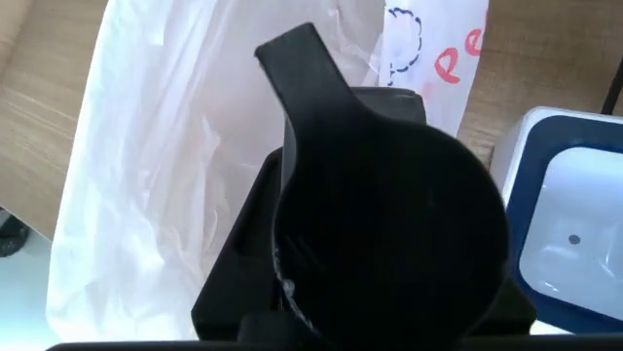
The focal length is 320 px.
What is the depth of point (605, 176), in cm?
12.3
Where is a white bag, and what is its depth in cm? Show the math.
Position in the image: (433, 29)
Edge pixels: (382, 60), (476, 68)
Apparent size = √((476 − 382)² + (68 − 60)²) = 94 px
True size ≈ 4.4 cm
Depth = focal length × true size ÷ apparent size = 320 × 4.4 ÷ 94 = 15.0 cm
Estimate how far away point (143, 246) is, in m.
0.188
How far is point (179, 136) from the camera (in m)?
0.219
